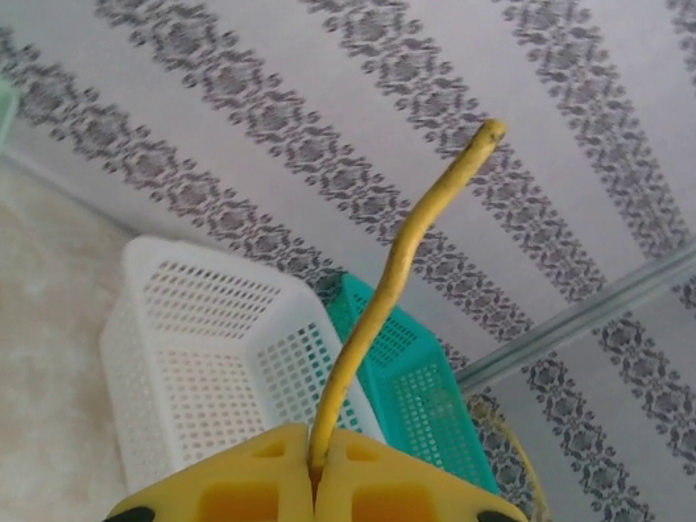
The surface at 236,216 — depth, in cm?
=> 62.3 centimetres.
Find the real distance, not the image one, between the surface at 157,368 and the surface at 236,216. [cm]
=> 30.6 centimetres.
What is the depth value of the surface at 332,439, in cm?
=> 8.4 centimetres.
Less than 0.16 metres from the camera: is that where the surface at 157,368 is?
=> No.
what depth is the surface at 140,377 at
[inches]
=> 14.4 inches.
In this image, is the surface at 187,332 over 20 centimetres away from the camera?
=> Yes.
